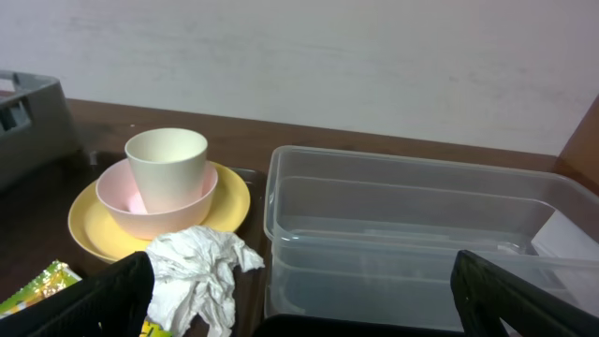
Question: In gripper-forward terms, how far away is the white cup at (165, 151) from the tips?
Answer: 22.7 cm

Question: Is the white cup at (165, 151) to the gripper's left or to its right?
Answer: Left

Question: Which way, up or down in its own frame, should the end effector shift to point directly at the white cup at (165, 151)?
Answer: Down

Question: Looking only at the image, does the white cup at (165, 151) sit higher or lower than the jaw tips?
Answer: Higher

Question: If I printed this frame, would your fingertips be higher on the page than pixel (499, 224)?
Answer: No

